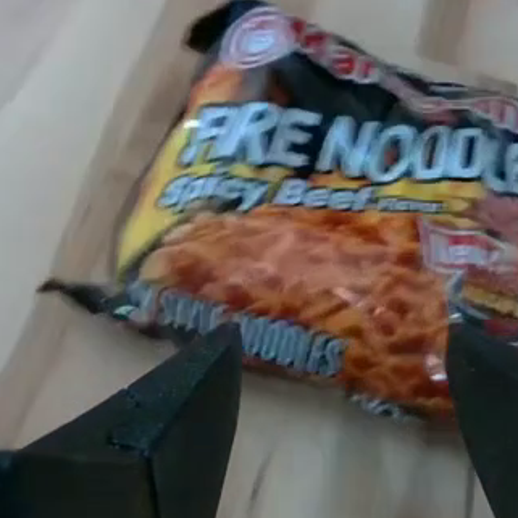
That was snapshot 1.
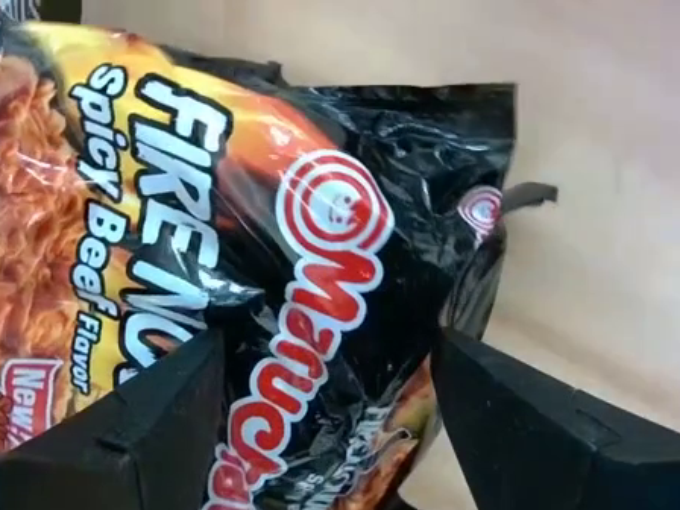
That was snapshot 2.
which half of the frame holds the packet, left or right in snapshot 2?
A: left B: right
A: left
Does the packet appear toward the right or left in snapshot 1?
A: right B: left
A: right
